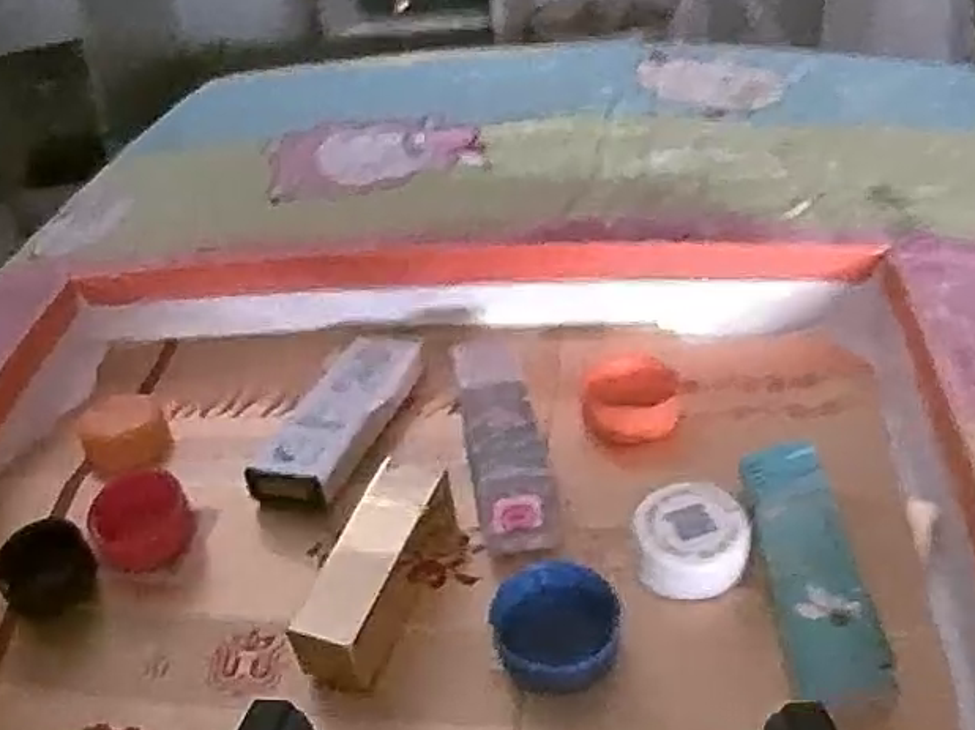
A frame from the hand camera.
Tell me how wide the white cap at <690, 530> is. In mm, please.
The physical width of the white cap at <690, 530> comes out to 29 mm.
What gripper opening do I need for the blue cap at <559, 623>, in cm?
The real width of the blue cap at <559, 623> is roughly 3.0 cm.
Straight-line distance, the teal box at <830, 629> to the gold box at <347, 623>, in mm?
A straight line from the teal box at <830, 629> to the gold box at <347, 623> would be 111 mm long.
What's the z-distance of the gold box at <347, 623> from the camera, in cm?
The distance between the lens and the gold box at <347, 623> is 21.8 cm.
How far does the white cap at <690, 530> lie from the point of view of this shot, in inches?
Looking through the camera, the white cap at <690, 530> is about 9.4 in away.
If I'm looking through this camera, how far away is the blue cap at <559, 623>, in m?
The blue cap at <559, 623> lies at roughly 0.225 m from the camera.
